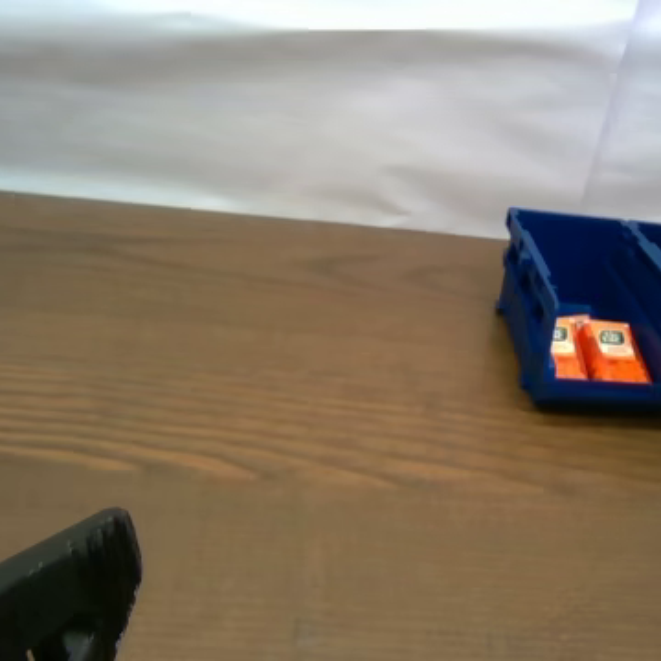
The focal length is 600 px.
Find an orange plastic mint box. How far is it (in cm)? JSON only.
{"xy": [612, 355], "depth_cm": 40.0}
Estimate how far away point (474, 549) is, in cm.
29.5
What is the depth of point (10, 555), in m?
0.265
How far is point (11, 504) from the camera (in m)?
0.288
